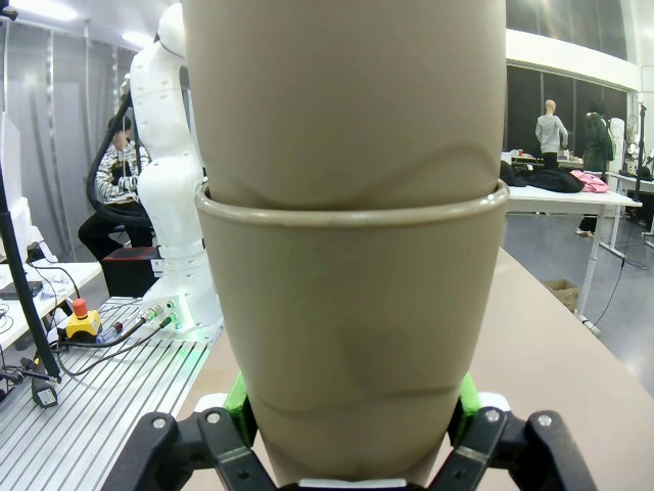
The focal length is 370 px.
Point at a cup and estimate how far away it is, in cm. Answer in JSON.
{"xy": [353, 309], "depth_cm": 7.1}
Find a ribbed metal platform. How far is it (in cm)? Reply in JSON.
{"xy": [62, 447], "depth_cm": 45.1}
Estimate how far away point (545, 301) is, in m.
0.59
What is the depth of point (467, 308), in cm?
7.8
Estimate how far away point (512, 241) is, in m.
3.87
